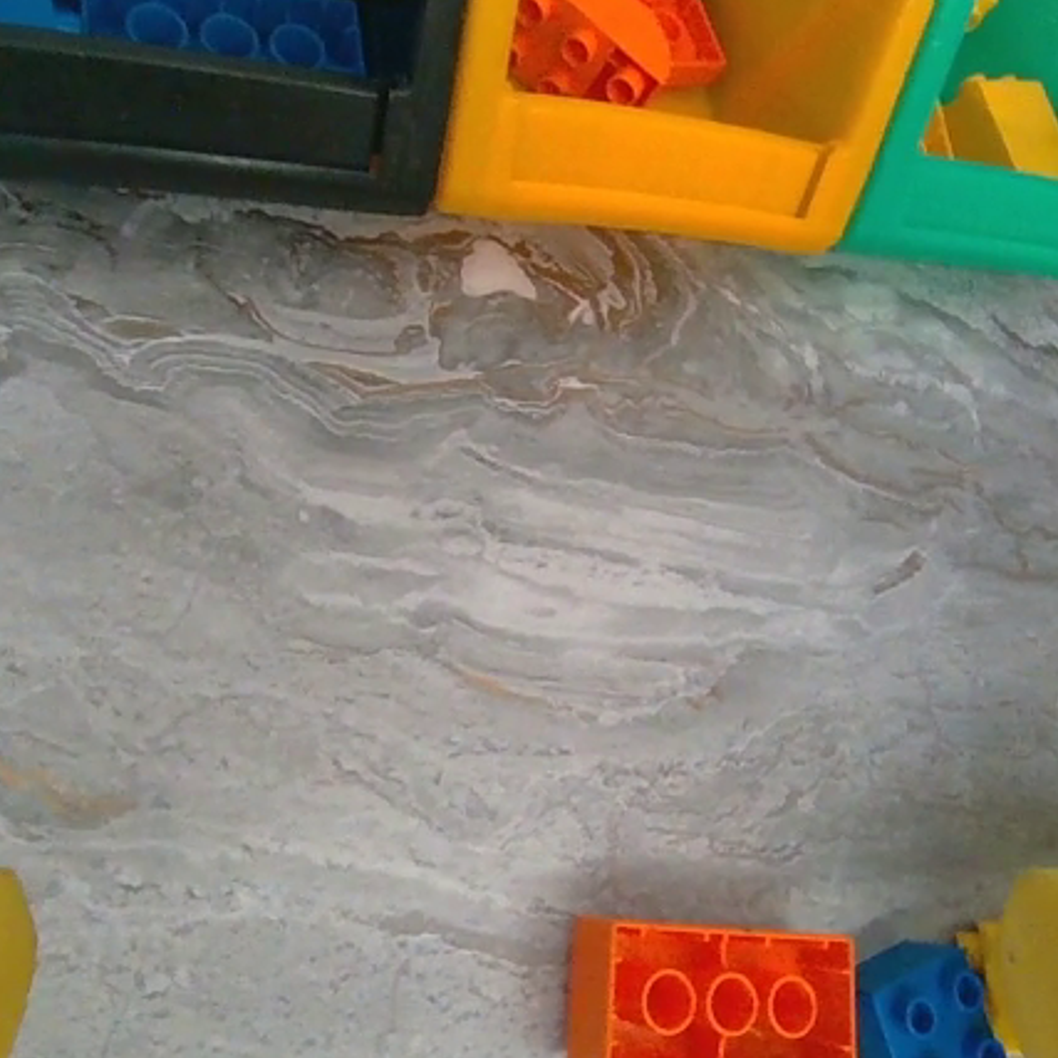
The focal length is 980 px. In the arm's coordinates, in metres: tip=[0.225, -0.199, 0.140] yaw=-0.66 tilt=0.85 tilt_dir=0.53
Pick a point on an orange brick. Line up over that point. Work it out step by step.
Orange brick: at (677, 1004)
Going straight down, the gripper lands at: (284, 904)
Error right in the picture ≈ 0.082 m
Error up in the picture ≈ -0.021 m
Picture right, in the arm's axes = (cos(yaw), sin(yaw)) = (cos(-0.66), sin(-0.66)) = (0.790, -0.613)
Picture up, in the arm's axes = (-sin(yaw), cos(yaw)) = (0.613, 0.790)
Move = error right · picture right + error up · picture up = 0.082 · (0.790, -0.613) + (-0.021) · (0.613, 0.790) = (0.052, -0.067) m
Target = tip + move = (0.225, -0.199) + (0.052, -0.067) = (0.277, -0.266) m
Distance to move = √(0.052² + (-0.067)²) = 0.085 m
Lined up to begin with (within 0.02 m)? 0.085 ≥ 0.02, so no
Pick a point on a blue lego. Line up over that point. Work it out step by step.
Blue lego: at (930, 1051)
Going straight down, the gripper lands at: (284, 904)
Error right in the picture ≈ 0.152 m
Error up in the picture ≈ -0.036 m
Picture right, in the arm's axes = (cos(yaw), sin(yaw)) = (cos(-0.66), sin(-0.66)) = (0.790, -0.613)
Picture up, in the arm's axes = (-sin(yaw), cos(yaw)) = (0.613, 0.790)
Move = error right · picture right + error up · picture up = 0.152 · (0.790, -0.613) + (-0.036) · (0.613, 0.790) = (0.098, -0.122) m
Target = tip + move = (0.225, -0.199) + (0.098, -0.122) = (0.323, -0.321) m
Distance to move = √(0.098² + (-0.122)²) = 0.156 m
Lined up to begin with (within 0.02 m)? 0.156 ≥ 0.02, so no
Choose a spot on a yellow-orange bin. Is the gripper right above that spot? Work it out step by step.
Yellow-orange bin: at (749, 159)
Going straight down, the gripper lands at: (284, 904)
Error right in the picture ≈ 0.099 m
Error up in the picture ≈ 0.182 m
Picture right, in the arm's axes = (cos(yaw), sin(yaw)) = (cos(-0.66), sin(-0.66)) = (0.790, -0.613)
Picture up, in the arm's axes = (-sin(yaw), cos(yaw)) = (0.613, 0.790)
Move = error right · picture right + error up · picture up = 0.099 · (0.790, -0.613) + 0.182 · (0.613, 0.790) = (0.190, 0.083) m
Target = tip + move = (0.225, -0.199) + (0.190, 0.083) = (0.415, -0.116) m
Distance to move = √(0.190² + 0.083²) = 0.207 m
Lined up (within 0.02 m)? 0.207 ≥ 0.02, so no
